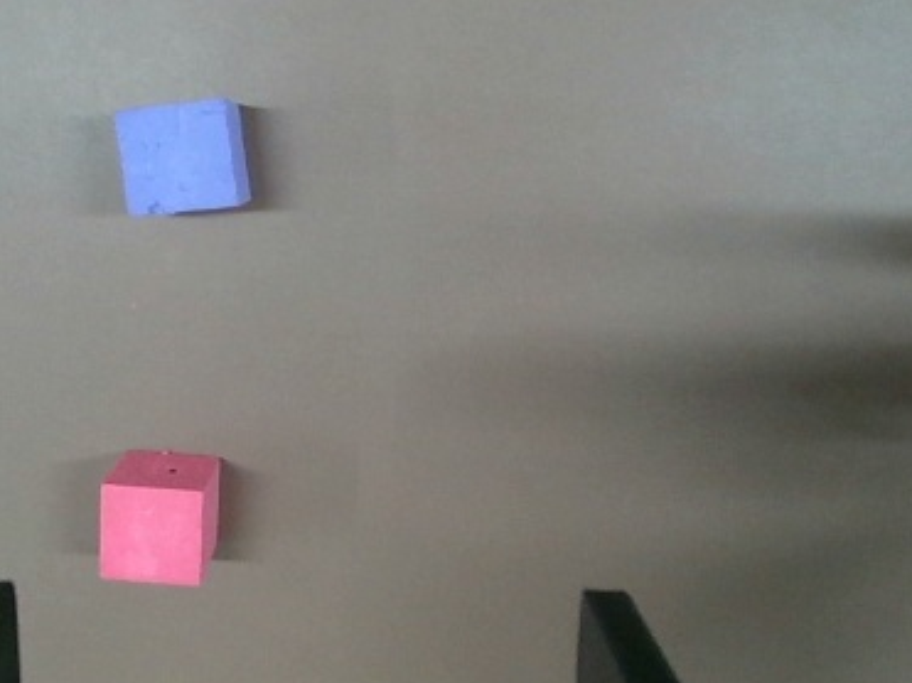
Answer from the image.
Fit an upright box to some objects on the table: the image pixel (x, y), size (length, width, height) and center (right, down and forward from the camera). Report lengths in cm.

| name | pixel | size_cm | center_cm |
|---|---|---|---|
| pink cube | [158, 509] | [6.6, 6.6, 5.6] | [-17.5, 10.3, 57.3] |

